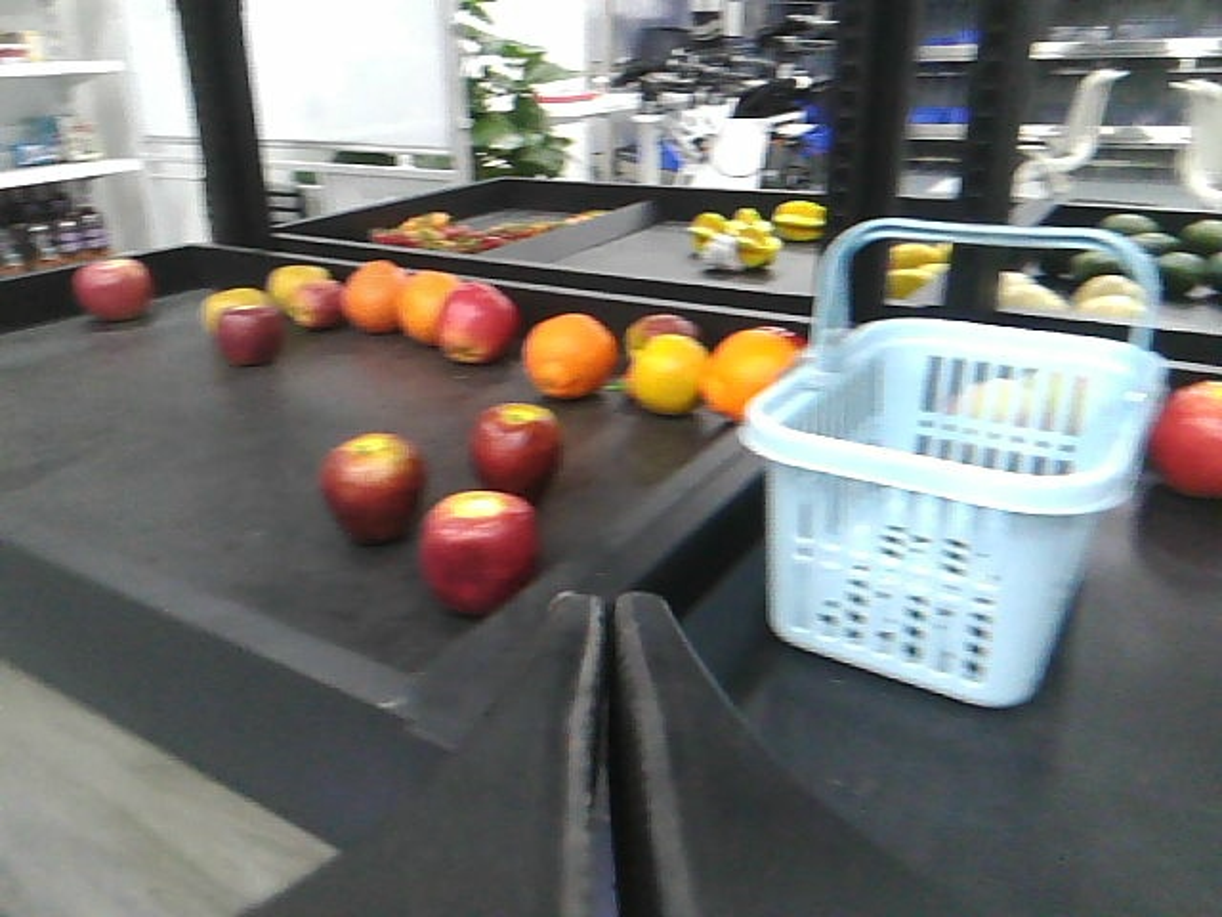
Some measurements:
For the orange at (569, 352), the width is 4 inches.
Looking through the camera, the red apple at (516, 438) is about 30 inches away.
